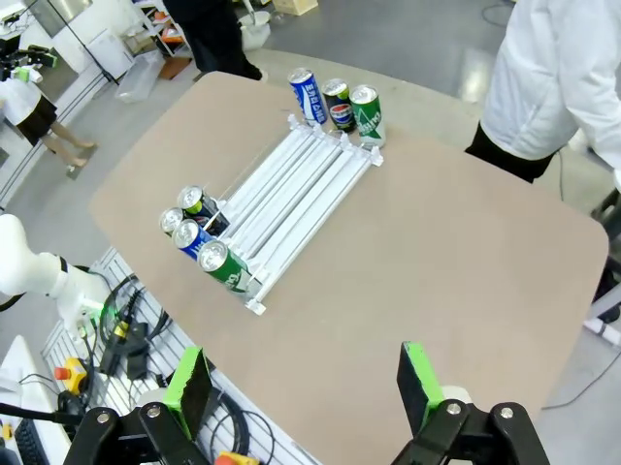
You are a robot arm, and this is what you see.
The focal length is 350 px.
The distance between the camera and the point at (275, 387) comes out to fifty-four centimetres.
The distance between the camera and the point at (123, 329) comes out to eighty-three centimetres.
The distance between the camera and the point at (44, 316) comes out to two hundred eight centimetres.
